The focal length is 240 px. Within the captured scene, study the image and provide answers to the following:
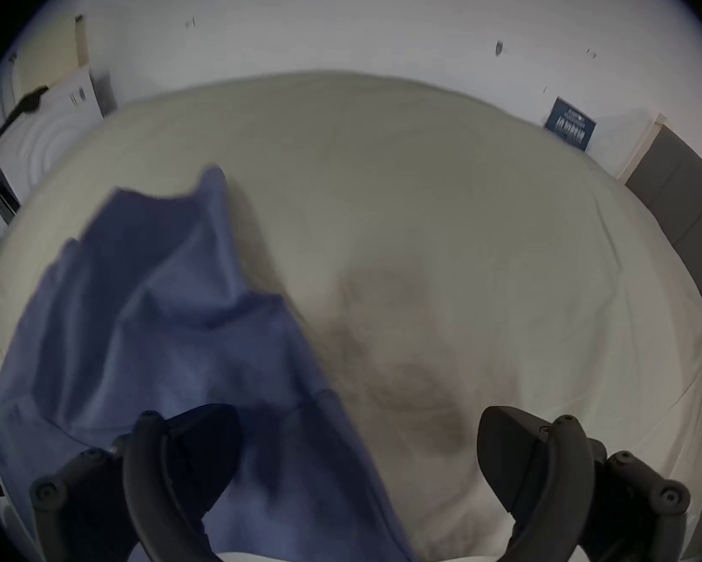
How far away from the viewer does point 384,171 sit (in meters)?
0.19

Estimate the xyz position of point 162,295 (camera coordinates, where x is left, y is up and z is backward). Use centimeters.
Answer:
(10.8, -0.7, -11.3)

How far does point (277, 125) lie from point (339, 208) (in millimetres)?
166

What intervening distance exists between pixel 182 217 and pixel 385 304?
15.8cm

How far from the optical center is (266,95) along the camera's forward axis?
312mm

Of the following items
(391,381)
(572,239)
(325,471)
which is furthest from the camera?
(572,239)

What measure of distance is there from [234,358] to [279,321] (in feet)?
0.09

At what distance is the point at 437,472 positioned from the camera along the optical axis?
0.08 meters

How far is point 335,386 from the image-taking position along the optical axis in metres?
0.10

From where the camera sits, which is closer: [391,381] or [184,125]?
[391,381]

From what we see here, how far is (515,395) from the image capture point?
0.329 ft

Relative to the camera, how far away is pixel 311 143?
0.21m

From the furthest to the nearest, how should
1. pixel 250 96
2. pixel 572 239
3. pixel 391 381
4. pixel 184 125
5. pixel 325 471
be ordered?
pixel 250 96 > pixel 184 125 > pixel 572 239 > pixel 391 381 > pixel 325 471

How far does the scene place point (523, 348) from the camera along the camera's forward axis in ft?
0.38

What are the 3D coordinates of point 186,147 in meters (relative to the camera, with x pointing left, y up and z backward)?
(0.191, 0.157, -0.214)

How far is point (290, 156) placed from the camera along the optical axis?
0.20 m

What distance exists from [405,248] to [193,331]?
0.429 feet

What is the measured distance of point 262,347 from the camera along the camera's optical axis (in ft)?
0.35

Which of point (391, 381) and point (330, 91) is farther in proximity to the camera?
point (330, 91)

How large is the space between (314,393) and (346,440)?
0.99 inches

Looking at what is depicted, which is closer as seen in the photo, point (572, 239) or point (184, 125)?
point (572, 239)

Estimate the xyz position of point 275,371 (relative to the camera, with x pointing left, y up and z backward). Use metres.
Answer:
(0.034, -0.040, -0.102)
